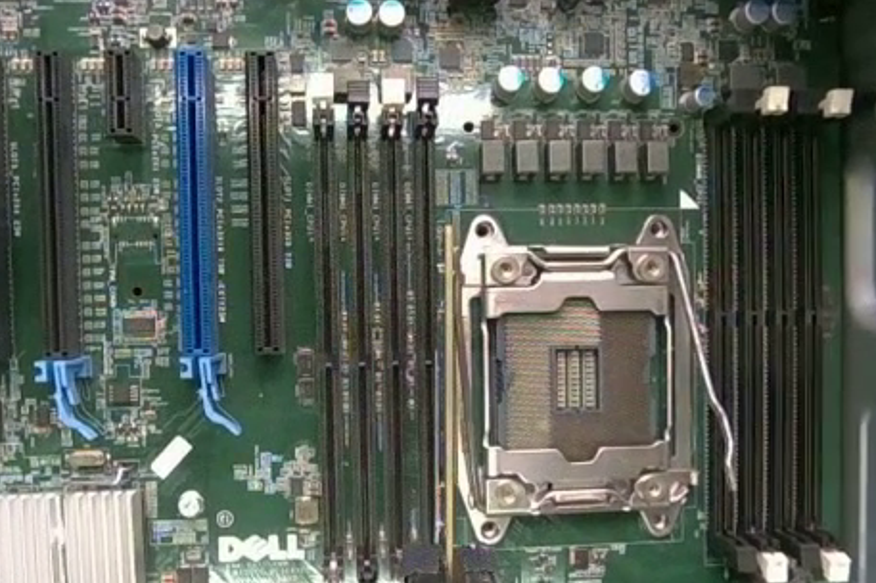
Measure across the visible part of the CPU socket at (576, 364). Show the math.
Actual size ≈ 8.2 cm
Edge pixels: (576, 248), (576, 511)
Size in the image = 511 - 248 = 263 px
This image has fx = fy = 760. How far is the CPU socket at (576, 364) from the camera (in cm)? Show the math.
Distance = focal length × actual size / size in the image = 760 × 8.2 / 263 = 23.7 cm
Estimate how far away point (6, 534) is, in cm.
21.9
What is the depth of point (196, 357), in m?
0.220
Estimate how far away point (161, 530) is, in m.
0.232
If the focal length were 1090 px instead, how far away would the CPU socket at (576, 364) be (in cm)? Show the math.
Distance = focal length × actual size / size in the image = 1090 × 8.2 / 263 = 34.0 cm
